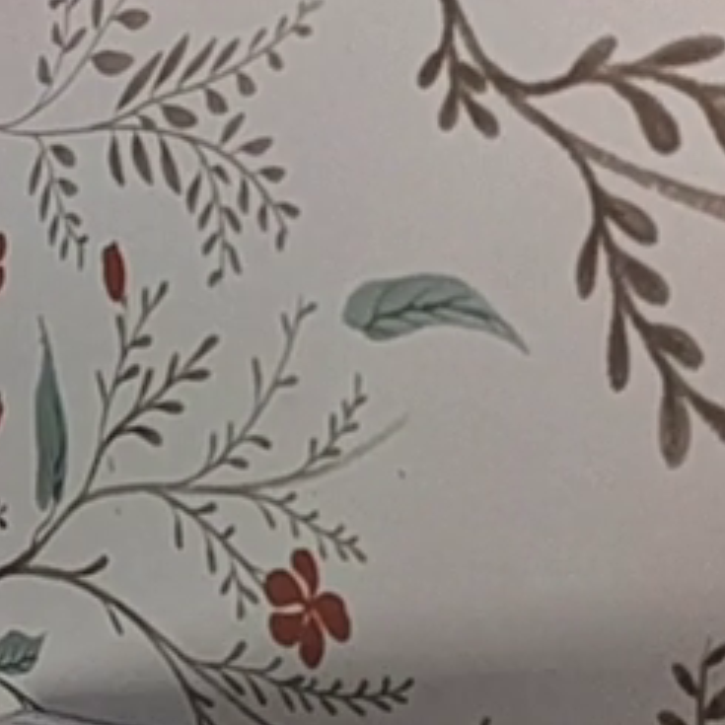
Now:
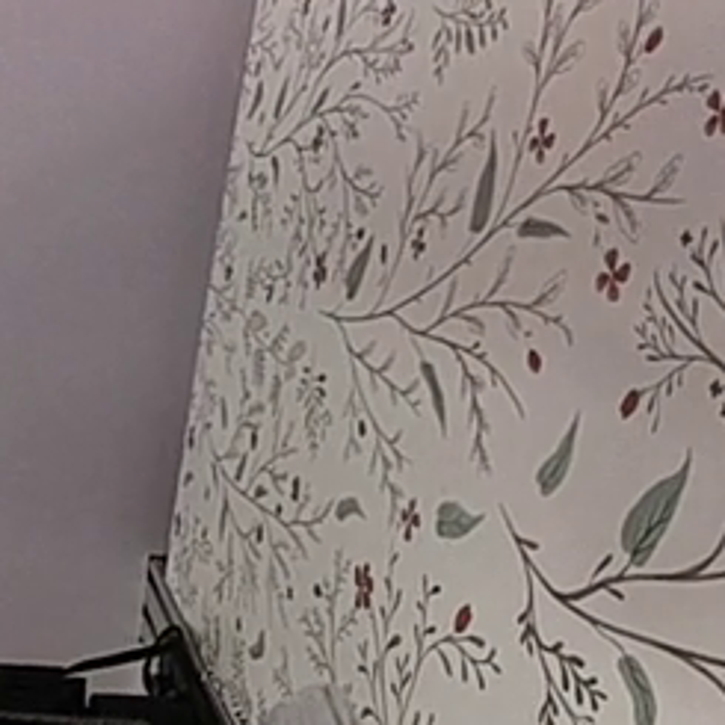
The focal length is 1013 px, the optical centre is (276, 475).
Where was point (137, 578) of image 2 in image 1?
out of view
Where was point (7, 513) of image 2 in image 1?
out of view
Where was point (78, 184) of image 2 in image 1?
out of view
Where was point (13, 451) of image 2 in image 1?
out of view
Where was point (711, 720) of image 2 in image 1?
out of view
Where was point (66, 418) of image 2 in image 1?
out of view
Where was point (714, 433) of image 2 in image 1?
out of view
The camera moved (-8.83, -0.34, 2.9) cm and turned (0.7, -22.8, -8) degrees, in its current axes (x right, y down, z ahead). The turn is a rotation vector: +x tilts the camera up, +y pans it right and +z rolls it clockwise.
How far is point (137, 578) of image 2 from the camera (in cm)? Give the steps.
In image 1: out of view, so can't triangulate
Estimated depth ≈ 80.1 cm
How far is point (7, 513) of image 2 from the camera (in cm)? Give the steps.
In image 1: out of view, so can't triangulate
Estimated depth ≈ 75.9 cm
